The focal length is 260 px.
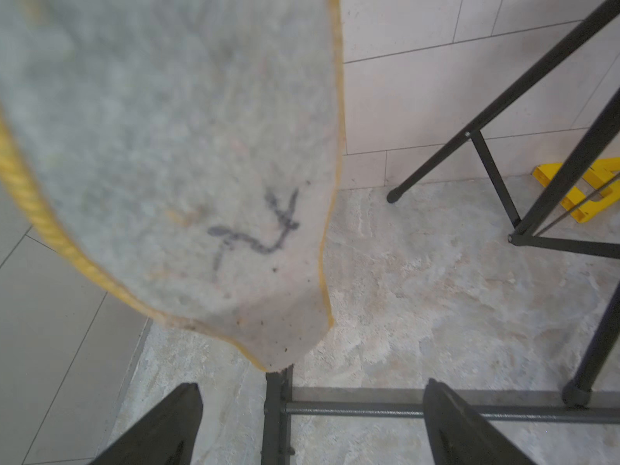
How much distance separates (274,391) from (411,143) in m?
0.39

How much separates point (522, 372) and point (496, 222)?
184mm

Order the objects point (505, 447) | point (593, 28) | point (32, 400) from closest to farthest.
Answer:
point (505, 447) < point (593, 28) < point (32, 400)

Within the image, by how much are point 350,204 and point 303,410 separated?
0.28 meters

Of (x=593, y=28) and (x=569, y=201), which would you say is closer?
(x=593, y=28)

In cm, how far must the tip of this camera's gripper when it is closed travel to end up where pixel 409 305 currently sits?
26.7

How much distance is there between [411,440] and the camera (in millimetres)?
256

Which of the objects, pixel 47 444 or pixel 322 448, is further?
pixel 47 444

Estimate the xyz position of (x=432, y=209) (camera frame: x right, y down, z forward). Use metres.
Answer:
(0.186, -0.032, 0.394)

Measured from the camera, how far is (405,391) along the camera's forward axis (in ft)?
0.91

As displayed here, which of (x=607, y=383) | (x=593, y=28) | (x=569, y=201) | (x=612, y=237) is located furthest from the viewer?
(x=569, y=201)

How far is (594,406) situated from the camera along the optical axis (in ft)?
0.79

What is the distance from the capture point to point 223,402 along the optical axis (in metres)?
0.31

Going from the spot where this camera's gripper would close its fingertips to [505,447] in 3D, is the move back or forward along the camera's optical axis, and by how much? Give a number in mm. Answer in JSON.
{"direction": "back", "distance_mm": 35}

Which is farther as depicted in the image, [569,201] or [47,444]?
[569,201]

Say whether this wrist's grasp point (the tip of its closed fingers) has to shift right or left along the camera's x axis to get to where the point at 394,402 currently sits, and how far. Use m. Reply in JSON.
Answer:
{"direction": "right", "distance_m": 0.091}

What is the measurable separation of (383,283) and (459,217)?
0.15m

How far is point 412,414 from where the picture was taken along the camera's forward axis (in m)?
0.26

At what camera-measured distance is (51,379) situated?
11.61 inches

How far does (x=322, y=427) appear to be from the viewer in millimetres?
276

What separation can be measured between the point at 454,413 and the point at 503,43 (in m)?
0.39

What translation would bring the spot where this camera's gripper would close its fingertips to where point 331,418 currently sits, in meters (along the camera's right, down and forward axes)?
(0.022, 0.138, 0.186)

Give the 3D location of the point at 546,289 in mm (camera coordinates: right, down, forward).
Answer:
(285, 64, 305)

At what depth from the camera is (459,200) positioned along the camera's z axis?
39.3cm

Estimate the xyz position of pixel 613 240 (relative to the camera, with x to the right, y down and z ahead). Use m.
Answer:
(0.381, 0.009, 0.320)

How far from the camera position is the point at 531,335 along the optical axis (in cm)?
28.4

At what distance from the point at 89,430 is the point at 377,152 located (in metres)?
0.56
